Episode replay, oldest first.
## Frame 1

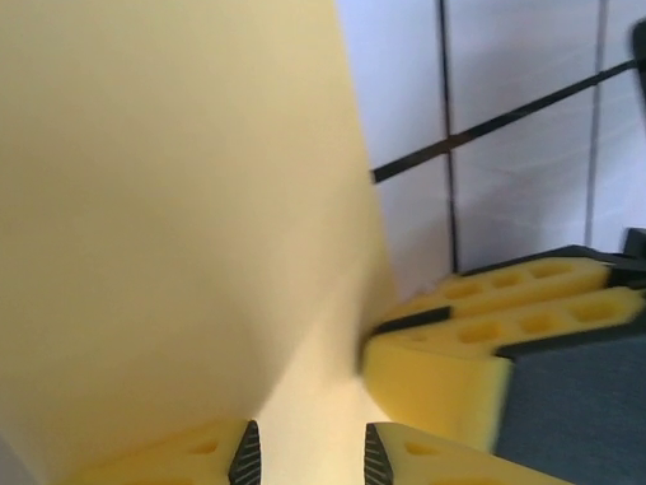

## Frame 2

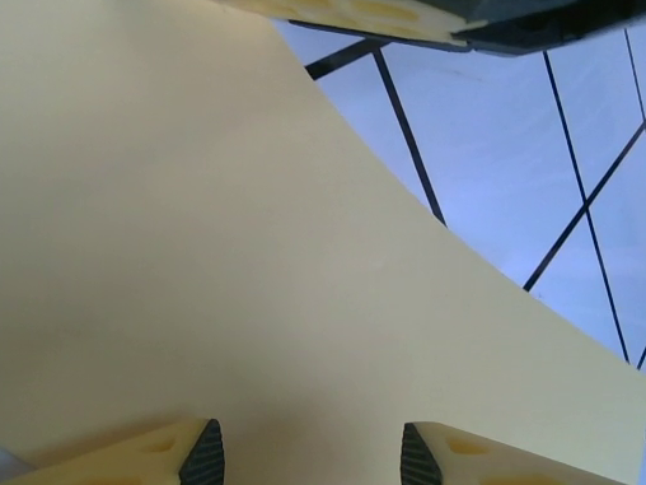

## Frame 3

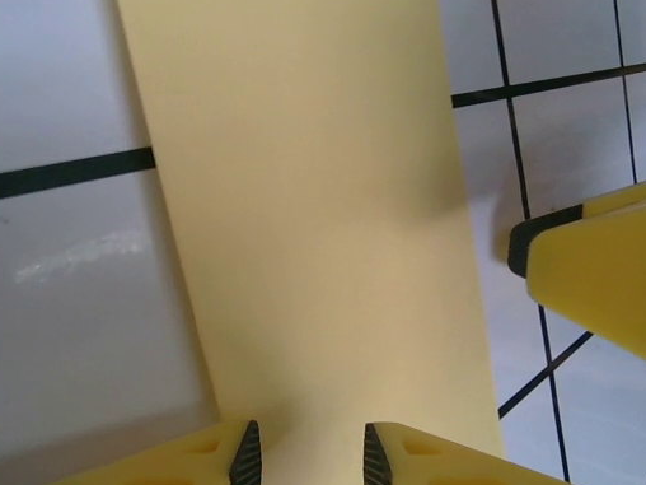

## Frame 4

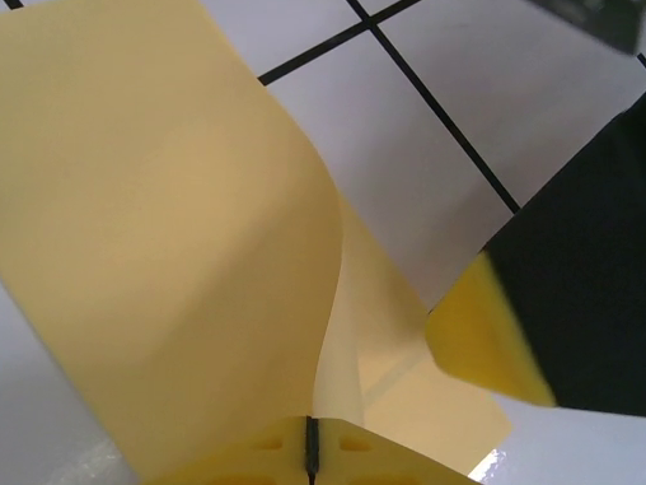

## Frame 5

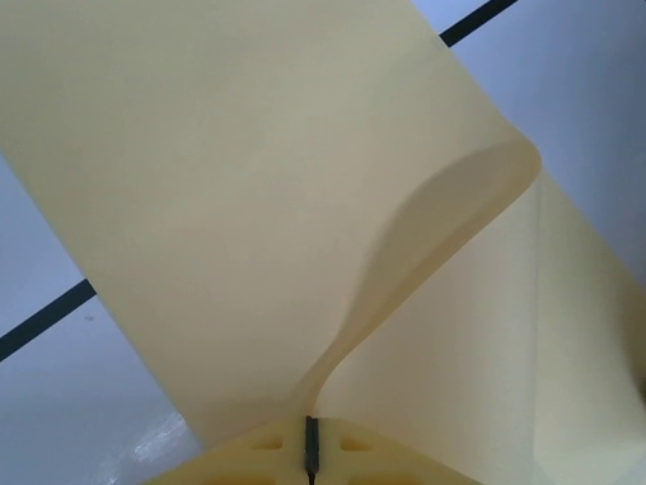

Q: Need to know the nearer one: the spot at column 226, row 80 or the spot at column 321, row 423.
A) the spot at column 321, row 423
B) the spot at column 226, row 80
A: A)
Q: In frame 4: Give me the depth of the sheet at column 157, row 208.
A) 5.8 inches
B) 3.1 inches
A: A)
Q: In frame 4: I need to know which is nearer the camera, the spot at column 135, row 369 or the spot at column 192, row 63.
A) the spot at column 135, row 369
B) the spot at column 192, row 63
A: A)
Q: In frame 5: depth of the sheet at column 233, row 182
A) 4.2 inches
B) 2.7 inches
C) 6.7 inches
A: A)
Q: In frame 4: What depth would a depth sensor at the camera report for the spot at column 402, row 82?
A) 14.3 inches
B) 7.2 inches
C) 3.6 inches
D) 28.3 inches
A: B)
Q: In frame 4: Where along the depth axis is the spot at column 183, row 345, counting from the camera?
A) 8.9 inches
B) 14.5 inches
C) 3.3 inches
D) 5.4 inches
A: D)
